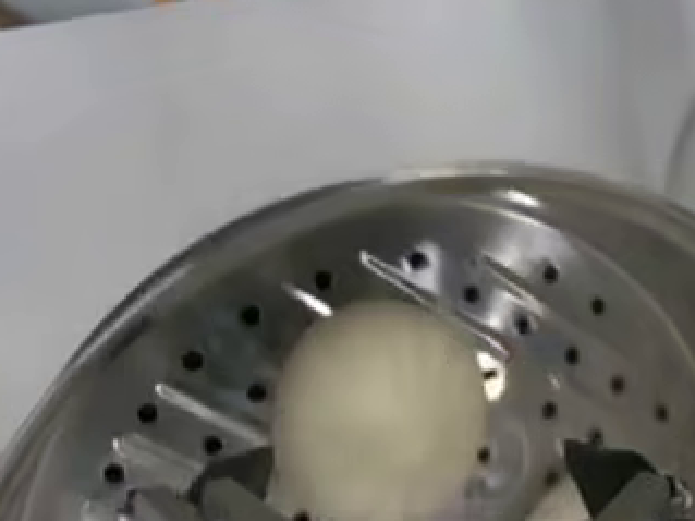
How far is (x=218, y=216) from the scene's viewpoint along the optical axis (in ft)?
1.29

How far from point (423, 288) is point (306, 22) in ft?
0.68

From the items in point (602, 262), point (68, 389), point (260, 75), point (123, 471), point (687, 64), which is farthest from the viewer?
point (687, 64)

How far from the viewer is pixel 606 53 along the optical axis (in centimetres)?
43.9

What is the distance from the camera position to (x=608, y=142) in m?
0.44

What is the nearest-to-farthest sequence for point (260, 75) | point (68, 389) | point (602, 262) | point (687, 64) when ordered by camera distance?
point (68, 389) < point (602, 262) < point (260, 75) < point (687, 64)

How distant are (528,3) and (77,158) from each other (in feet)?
0.89

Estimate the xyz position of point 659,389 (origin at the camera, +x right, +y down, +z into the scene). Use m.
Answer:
(0.127, 0.052, 0.282)

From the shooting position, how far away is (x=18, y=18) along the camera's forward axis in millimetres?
892

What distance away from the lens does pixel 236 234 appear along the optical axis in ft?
0.69

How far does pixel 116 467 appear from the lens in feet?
0.80

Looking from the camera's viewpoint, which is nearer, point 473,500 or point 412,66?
point 473,500

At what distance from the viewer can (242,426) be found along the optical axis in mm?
247

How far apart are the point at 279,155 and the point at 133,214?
0.274 feet

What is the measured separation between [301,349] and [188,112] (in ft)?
0.65

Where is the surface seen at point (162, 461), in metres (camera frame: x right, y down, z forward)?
(-0.062, 0.067, 0.242)

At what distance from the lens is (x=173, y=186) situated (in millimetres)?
390

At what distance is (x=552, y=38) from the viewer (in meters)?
0.43

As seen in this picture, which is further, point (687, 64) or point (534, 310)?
point (687, 64)

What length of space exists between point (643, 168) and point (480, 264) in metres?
0.24

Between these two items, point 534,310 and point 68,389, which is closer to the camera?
point 68,389

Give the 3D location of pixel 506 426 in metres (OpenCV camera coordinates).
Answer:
(0.061, 0.063, 0.269)

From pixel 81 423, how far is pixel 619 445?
20.2 centimetres
